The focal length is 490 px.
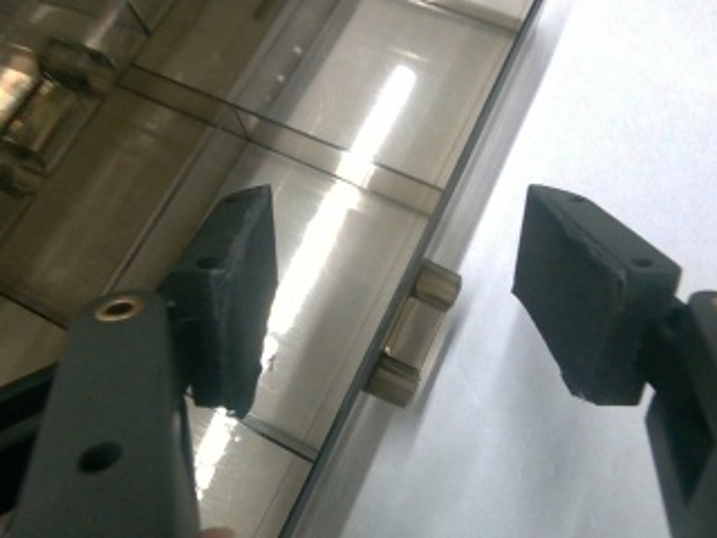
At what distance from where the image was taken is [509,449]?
119 mm

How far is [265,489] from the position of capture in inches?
4.75

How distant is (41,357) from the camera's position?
13.0 cm

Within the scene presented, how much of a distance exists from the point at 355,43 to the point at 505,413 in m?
0.125

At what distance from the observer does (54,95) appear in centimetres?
10.0

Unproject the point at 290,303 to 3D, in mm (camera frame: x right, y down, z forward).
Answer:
(-19, 10, 135)

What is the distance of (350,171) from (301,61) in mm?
45

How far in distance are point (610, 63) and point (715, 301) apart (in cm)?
11.0

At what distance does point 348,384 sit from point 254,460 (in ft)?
0.099

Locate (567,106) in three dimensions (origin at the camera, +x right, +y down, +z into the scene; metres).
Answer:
(0.065, -0.050, 0.148)

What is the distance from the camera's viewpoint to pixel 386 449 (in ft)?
0.398

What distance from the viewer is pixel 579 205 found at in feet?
0.309

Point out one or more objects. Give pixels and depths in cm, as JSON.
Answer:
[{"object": "latch", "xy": [413, 335], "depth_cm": 11.4}]

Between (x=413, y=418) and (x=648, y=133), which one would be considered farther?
(x=648, y=133)

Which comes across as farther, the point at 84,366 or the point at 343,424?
the point at 343,424

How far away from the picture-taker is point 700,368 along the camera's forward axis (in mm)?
65

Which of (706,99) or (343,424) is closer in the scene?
(343,424)

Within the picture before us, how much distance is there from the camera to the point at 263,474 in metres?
0.122
